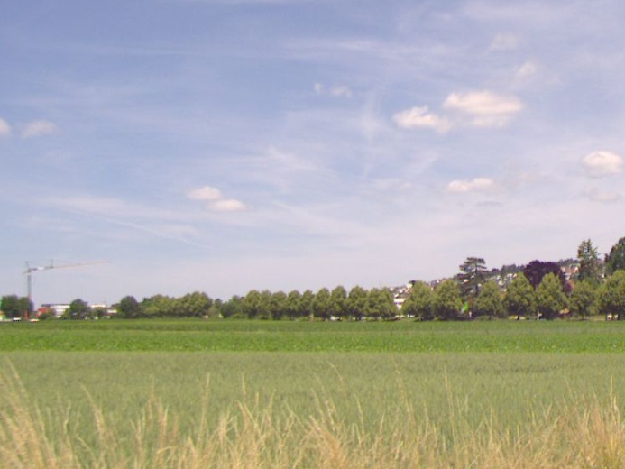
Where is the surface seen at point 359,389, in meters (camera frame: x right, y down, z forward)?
(0.91, 2.83, 16.95)

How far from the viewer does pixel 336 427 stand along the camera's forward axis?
10.2 metres

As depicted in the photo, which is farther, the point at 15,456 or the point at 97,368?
the point at 97,368

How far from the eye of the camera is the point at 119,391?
53.9ft

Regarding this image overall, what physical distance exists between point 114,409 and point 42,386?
440 cm

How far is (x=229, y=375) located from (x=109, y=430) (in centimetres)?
886

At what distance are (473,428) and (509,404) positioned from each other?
246 cm

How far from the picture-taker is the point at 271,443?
364 inches

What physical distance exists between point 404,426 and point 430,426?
0.98 ft

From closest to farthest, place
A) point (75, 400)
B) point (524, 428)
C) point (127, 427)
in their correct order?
1. point (524, 428)
2. point (127, 427)
3. point (75, 400)

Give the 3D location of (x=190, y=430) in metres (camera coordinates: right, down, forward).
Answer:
(-1.32, 2.13, 10.34)

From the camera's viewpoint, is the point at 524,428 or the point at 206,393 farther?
the point at 206,393

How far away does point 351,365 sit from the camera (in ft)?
72.2

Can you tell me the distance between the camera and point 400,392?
1557 cm

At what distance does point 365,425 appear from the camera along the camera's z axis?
10.5m

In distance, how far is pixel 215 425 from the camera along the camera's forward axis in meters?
10.8

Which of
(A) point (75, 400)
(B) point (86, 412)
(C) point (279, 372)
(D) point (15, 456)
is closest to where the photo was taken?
(D) point (15, 456)

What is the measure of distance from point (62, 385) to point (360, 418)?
27.3ft

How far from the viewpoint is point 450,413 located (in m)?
11.7

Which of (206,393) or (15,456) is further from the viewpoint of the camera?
(206,393)

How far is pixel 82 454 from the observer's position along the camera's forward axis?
8759 mm

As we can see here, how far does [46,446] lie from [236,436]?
1860mm

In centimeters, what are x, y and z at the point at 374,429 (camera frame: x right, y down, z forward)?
(72, 215, 1015)
